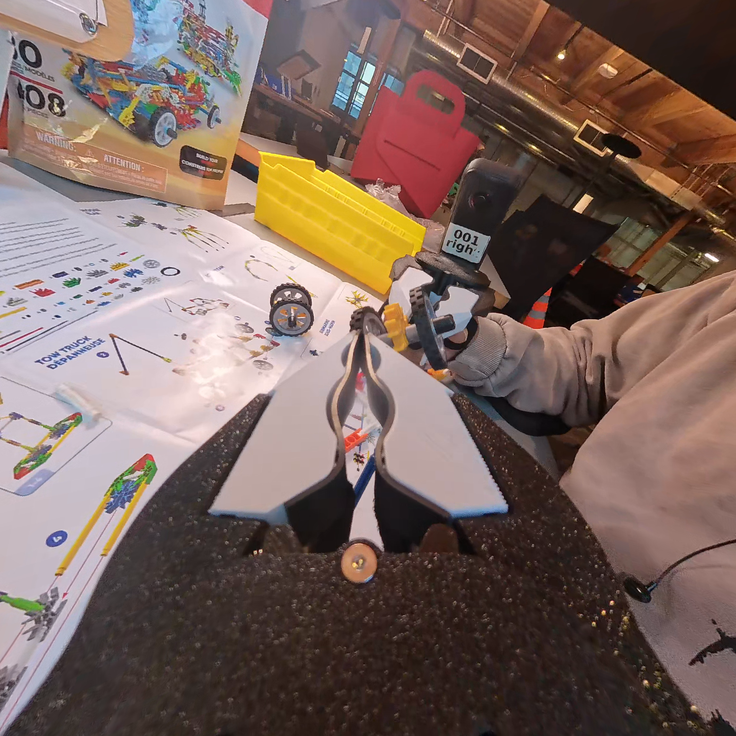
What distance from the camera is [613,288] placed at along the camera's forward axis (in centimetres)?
310.1

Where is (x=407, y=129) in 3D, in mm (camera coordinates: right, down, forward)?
(116, -704, 911)

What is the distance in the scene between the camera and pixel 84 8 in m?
0.244

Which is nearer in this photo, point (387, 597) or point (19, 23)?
point (387, 597)

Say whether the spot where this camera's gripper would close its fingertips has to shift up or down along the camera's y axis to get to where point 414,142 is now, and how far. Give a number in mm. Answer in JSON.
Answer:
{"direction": "up", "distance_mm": 659}

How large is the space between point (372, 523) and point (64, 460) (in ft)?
0.601

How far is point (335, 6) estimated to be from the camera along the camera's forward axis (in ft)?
11.563

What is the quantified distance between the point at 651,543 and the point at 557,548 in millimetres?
271

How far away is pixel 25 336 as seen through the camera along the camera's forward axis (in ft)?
0.668

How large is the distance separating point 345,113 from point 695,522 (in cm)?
542.2

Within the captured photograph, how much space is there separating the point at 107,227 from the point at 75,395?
0.782 ft

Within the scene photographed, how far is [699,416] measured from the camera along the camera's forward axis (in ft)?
0.841

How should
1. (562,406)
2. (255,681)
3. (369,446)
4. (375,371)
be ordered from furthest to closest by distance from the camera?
(562,406)
(369,446)
(375,371)
(255,681)

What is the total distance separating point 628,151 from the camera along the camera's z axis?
300.1 cm

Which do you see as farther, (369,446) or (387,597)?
(369,446)

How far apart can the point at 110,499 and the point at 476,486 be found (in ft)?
0.614

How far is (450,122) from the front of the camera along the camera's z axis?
888mm

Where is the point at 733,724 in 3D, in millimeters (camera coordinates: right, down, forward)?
(193, 188, 163)

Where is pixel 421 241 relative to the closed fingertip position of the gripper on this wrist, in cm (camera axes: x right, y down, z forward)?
(11.6, -25.8, 51.2)

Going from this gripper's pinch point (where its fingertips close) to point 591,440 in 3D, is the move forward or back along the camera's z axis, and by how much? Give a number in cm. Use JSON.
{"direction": "forward", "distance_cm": 18.0}

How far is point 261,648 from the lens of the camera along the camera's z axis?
0.140ft

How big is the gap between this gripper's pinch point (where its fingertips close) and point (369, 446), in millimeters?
145

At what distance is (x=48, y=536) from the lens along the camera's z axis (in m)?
0.140

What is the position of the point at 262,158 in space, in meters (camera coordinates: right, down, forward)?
(-0.164, -0.324, 0.479)

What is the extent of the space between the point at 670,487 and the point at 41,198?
0.636m

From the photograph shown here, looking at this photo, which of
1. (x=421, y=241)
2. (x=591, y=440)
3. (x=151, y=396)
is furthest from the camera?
(x=421, y=241)

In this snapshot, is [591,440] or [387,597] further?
[591,440]
